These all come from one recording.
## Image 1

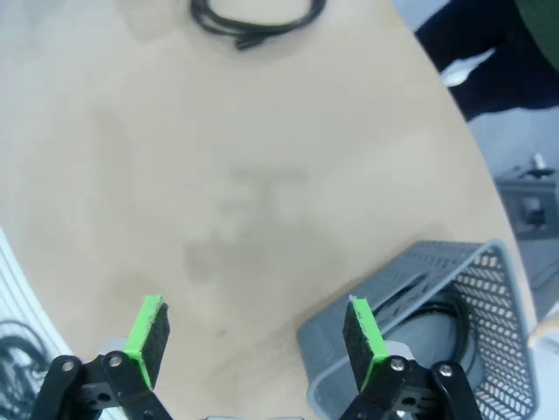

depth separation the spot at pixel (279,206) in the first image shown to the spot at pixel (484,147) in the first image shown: 38 inches
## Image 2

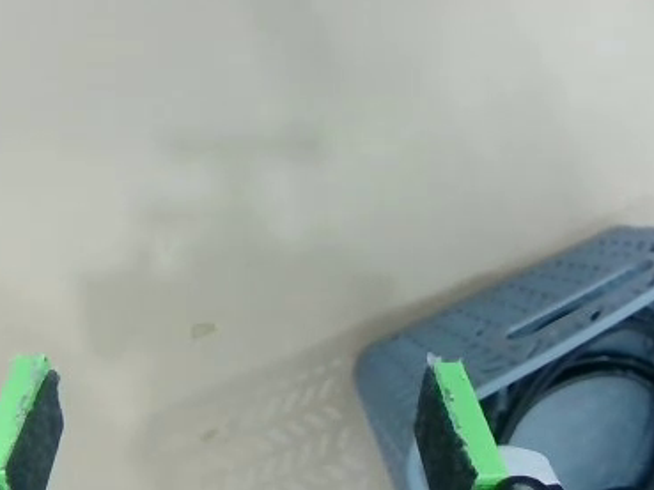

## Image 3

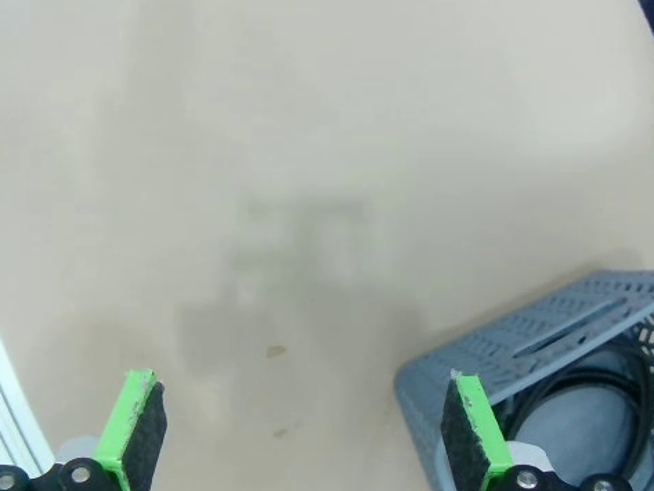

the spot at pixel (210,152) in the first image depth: 13 inches
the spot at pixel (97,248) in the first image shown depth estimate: 13 inches
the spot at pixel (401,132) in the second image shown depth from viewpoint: 14 inches
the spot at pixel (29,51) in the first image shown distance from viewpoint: 12 inches
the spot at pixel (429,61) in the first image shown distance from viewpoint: 14 inches
